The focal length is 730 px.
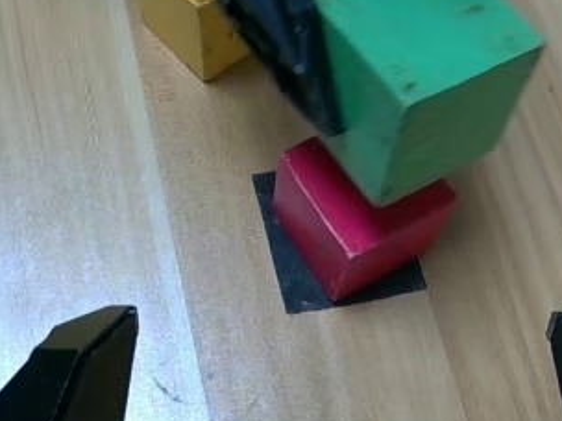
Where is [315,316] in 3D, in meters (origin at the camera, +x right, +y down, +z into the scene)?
(0.011, 0.035, 0.235)

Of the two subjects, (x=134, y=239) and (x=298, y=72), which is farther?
(x=134, y=239)

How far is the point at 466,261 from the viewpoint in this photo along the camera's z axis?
24.7 cm

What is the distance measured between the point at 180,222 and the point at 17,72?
85 mm

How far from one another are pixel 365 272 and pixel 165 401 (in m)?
0.073

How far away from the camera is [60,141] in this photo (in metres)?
0.259

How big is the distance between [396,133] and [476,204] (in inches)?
4.02

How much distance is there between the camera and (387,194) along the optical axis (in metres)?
0.187

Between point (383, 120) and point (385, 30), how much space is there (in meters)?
0.021

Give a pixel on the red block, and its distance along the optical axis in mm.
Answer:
(357, 216), 210 mm

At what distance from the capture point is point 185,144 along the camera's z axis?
26.2 cm

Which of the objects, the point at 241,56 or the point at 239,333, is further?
the point at 241,56

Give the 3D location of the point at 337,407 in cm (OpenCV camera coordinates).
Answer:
(1.7, 6.1, 22.1)

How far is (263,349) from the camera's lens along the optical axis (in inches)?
9.00

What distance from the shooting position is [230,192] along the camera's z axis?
254 mm

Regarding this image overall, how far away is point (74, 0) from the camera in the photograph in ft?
0.944

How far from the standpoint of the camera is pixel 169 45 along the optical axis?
0.911 ft

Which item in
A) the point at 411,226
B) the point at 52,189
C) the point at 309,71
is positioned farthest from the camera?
the point at 52,189
